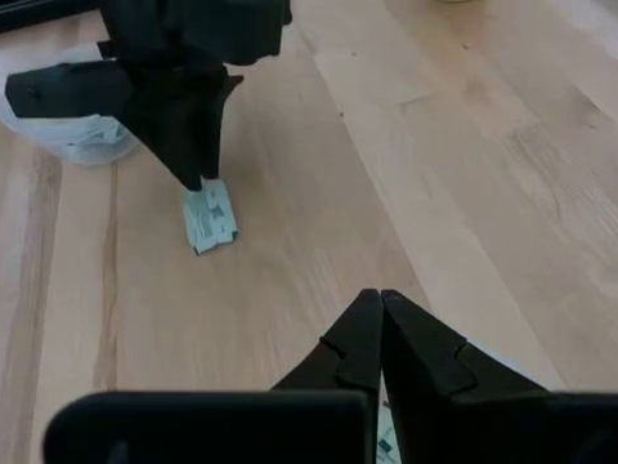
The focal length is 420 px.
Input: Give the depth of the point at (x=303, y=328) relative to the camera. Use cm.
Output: Estimated at 24.2 cm.
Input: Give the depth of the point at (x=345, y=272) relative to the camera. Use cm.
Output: Estimated at 25.8 cm.
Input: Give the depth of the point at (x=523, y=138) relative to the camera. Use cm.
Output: Estimated at 29.4 cm.
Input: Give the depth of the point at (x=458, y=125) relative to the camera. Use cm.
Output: Estimated at 31.2 cm.
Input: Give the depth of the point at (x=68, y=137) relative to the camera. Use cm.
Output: Estimated at 32.1 cm.
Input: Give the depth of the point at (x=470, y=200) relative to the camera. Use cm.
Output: Estimated at 27.2 cm.
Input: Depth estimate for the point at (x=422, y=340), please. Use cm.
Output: Its depth is about 7.4 cm.
